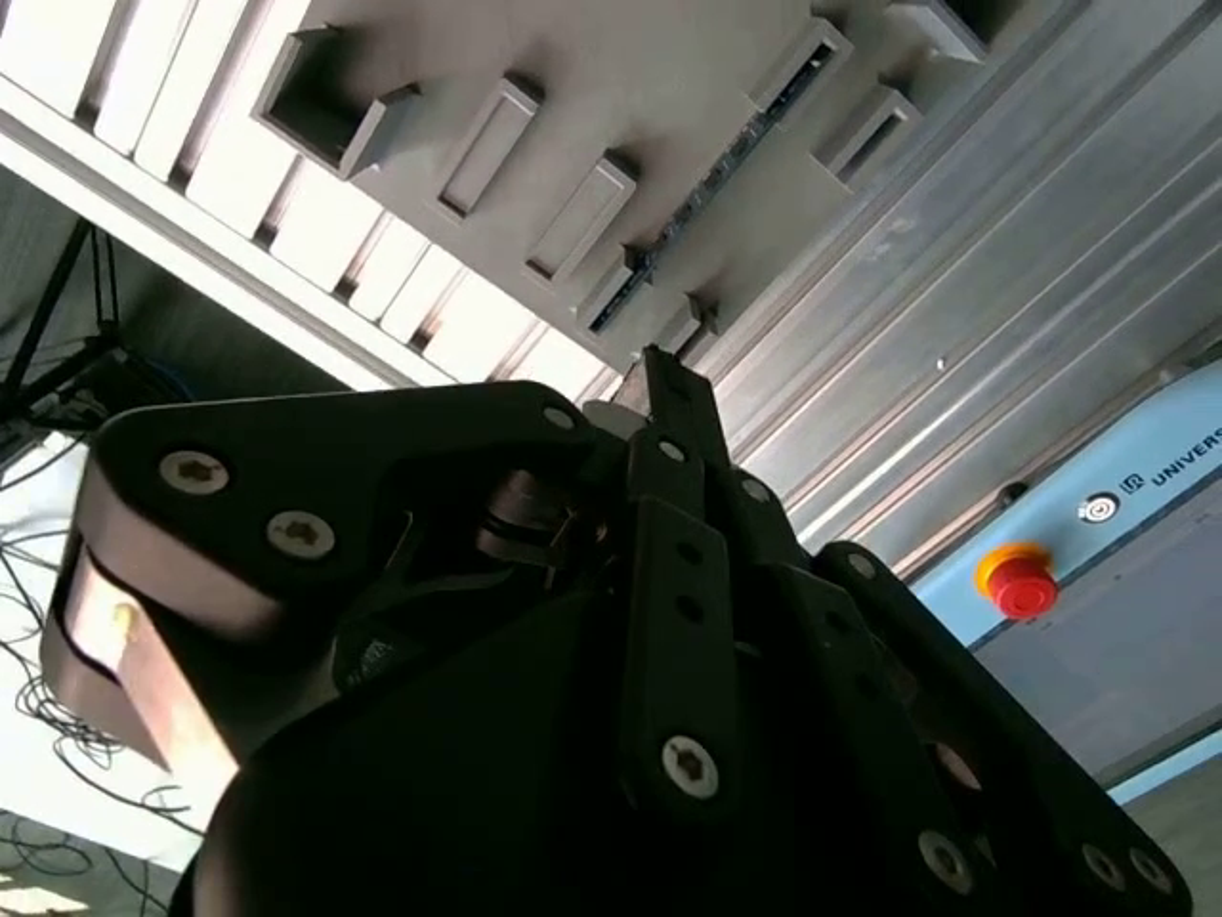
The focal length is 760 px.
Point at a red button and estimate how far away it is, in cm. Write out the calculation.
Location: (1020, 583)
Edge pixels: (1008, 560), (1036, 616)
Size in pixels = √((1036 − 1008)² + (616 − 560)²) = 63 px
Actual size ≈ 3.0 cm
Distance = focal length × actual size / size in pixels = 760 × 3.0 / 63 = 36.2 cm
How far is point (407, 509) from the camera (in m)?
0.101
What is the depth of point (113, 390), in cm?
122.5
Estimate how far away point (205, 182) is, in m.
0.319
